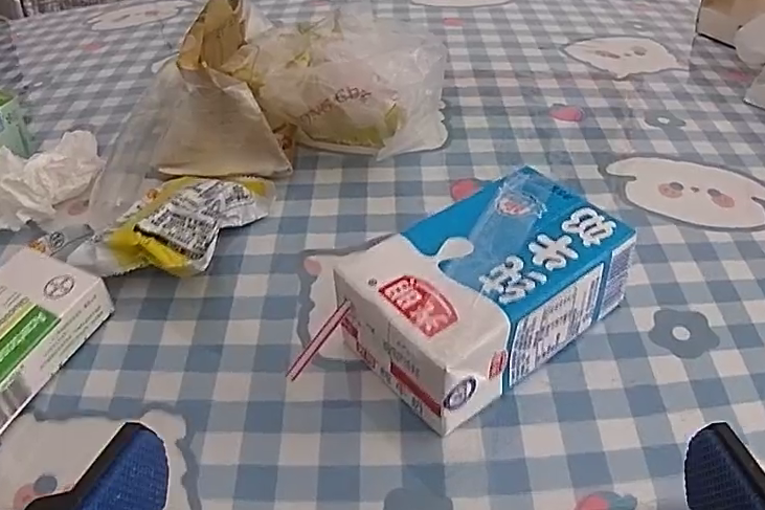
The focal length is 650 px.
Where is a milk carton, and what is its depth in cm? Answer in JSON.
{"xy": [466, 302], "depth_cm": 22.8}
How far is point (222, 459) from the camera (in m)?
0.221
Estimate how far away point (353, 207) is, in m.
0.338
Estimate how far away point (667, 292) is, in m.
0.291
